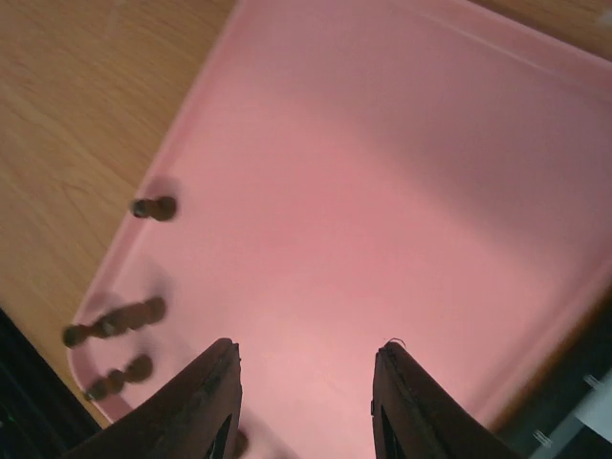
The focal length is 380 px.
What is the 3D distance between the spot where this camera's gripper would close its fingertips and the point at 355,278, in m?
0.105

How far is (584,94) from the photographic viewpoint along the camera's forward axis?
160 millimetres

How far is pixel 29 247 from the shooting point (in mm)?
284

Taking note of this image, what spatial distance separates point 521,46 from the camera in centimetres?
16.6

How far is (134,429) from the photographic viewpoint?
2.15 inches

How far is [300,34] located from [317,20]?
1.2 cm

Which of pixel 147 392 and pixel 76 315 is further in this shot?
pixel 76 315

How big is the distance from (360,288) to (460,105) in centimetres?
10.2

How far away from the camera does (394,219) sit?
190mm

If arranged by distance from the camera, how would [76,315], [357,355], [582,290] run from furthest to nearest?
[76,315] > [357,355] > [582,290]

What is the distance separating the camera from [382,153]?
191 mm

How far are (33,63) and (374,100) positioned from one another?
0.265 m

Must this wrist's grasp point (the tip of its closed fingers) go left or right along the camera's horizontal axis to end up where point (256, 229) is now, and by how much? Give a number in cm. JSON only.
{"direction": "left", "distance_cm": 3.0}

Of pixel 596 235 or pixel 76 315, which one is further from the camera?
pixel 76 315

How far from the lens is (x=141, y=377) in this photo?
9.25 inches

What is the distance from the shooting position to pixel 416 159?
0.609 ft

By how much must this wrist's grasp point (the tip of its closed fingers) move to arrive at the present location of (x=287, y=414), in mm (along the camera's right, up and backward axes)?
(-12, -71, -115)

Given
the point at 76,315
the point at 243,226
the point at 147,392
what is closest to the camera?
the point at 243,226

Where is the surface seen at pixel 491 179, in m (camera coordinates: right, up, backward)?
(0.087, 0.023, -0.174)

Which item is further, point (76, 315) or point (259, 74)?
point (76, 315)

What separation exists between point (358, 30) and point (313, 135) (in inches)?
2.31

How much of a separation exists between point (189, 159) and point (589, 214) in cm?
21.1

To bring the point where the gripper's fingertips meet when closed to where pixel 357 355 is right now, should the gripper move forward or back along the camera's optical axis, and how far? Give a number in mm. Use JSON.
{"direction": "forward", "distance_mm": 101}

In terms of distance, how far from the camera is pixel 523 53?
167 millimetres

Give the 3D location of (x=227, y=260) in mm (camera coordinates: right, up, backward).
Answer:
(-47, -19, -223)

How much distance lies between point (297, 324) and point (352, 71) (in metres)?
0.139

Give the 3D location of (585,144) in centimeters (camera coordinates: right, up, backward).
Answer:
(12.1, 3.6, -16.1)
